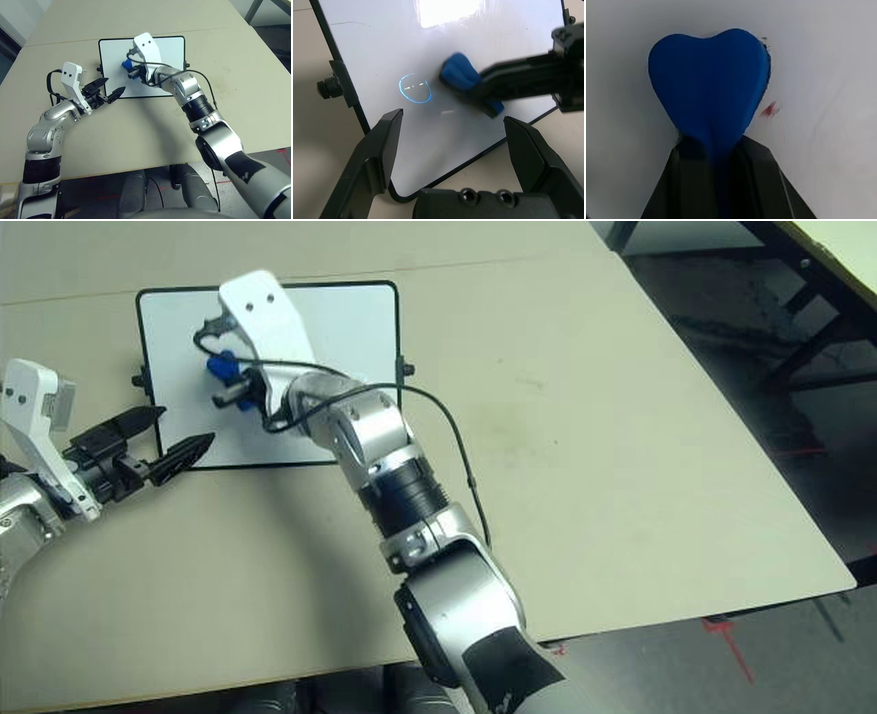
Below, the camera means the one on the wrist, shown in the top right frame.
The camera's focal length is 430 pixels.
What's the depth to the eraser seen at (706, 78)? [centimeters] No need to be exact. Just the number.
12

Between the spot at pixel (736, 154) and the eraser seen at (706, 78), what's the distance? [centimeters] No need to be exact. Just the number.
2

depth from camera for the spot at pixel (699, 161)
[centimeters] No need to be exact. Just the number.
11

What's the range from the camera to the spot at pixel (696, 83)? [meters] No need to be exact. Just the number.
0.12

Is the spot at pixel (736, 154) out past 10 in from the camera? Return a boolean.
false

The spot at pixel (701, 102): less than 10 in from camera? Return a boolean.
true

